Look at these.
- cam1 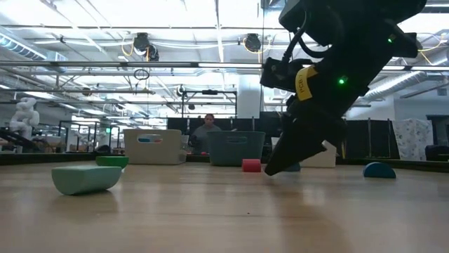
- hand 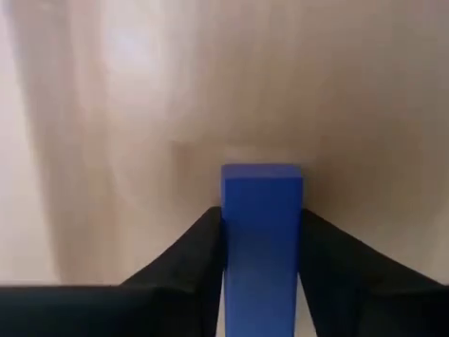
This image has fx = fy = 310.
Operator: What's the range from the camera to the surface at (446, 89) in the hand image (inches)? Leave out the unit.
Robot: 3.4
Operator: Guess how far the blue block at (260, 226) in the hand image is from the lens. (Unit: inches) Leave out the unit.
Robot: 3.6
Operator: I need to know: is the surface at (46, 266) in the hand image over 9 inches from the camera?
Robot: No.
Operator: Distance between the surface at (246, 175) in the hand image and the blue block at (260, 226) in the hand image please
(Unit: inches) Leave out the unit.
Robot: 0.6
